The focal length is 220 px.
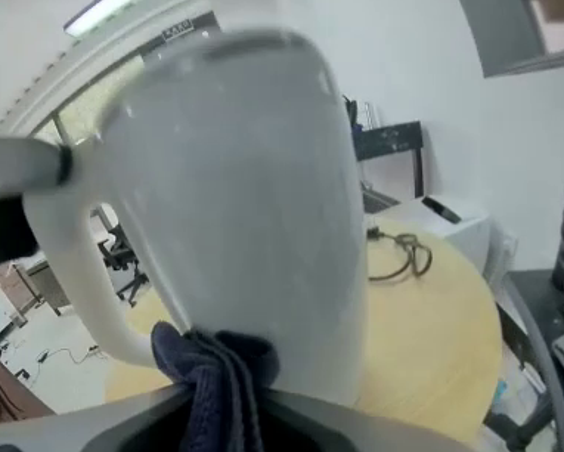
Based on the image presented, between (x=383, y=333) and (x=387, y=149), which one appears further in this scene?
(x=387, y=149)

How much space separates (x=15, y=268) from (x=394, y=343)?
4872 mm

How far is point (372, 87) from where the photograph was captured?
1.473 m

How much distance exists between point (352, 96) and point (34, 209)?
6.989 ft

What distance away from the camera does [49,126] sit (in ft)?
6.651

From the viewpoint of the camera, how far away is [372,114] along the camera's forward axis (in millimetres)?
1566

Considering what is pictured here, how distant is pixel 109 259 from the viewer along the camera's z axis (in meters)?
1.503

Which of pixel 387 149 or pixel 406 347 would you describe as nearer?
pixel 406 347

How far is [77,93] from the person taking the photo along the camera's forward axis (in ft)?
6.583

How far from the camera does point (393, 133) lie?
1.155 meters

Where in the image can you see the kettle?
(250, 192)

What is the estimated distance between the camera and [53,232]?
76 millimetres

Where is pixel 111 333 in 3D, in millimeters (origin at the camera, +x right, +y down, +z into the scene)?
(-114, 71, 110)

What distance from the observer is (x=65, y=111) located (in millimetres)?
2039

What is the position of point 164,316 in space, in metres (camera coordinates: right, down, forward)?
(-0.193, 0.150, 0.314)

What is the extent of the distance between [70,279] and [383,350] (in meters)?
0.272

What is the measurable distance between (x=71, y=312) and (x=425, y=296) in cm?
327.5
